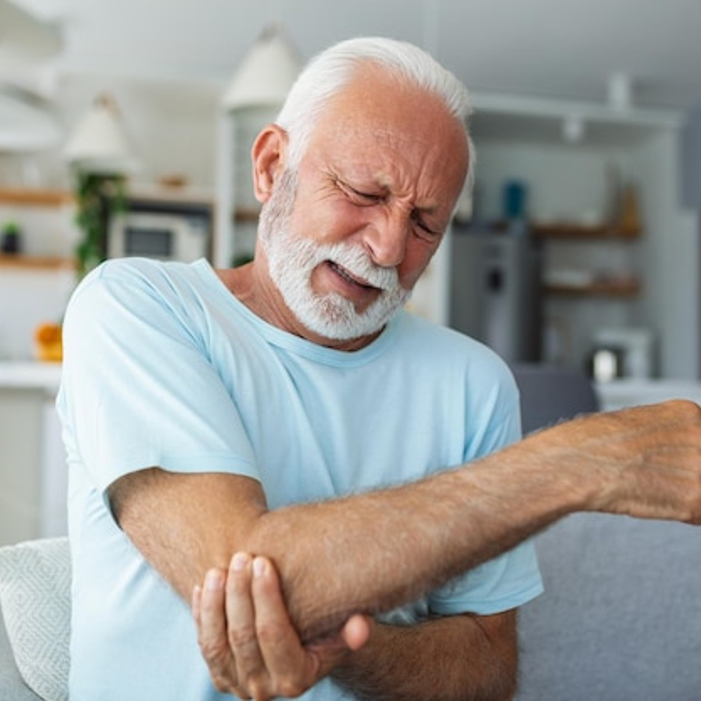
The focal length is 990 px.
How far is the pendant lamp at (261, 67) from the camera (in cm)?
320.3
